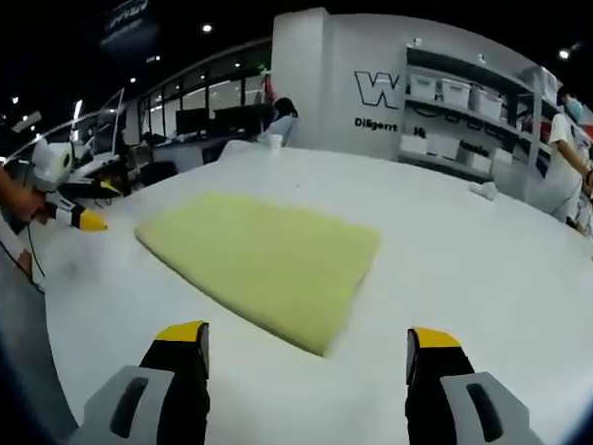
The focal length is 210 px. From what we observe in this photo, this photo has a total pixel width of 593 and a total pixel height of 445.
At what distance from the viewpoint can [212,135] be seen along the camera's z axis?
2.270 metres

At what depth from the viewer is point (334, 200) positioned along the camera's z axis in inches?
17.08

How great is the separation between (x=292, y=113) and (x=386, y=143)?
1174mm

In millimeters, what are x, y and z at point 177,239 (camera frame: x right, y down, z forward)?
(-183, 24, 287)

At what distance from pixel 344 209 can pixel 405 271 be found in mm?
186

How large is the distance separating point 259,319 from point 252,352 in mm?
33

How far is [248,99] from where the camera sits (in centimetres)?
329.9

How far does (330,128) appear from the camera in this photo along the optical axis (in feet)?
8.249

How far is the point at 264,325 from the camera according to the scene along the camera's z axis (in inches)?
6.72

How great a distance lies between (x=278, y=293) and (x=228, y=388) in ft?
0.351

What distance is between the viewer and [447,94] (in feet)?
4.209

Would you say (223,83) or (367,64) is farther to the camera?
(223,83)

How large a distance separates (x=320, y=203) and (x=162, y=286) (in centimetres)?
31.5

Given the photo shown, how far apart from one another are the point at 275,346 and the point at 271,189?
15.17 inches

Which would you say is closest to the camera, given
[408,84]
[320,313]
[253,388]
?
[253,388]

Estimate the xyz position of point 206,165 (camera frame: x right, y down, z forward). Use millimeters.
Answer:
(-363, -232, 778)

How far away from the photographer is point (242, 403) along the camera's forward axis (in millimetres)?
106

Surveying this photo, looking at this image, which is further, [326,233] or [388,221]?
[388,221]

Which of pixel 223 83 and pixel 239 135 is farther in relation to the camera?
pixel 223 83

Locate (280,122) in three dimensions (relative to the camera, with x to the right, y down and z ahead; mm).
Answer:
(-167, -1013, 1972)

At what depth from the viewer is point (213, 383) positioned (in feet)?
0.387

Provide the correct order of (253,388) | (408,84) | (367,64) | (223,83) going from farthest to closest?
(223,83), (367,64), (408,84), (253,388)

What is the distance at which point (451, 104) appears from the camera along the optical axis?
1.305m
